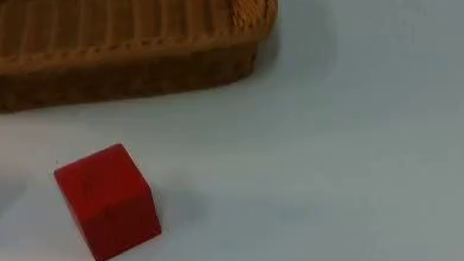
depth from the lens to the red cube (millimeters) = 471
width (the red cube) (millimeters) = 49
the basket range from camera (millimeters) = 666
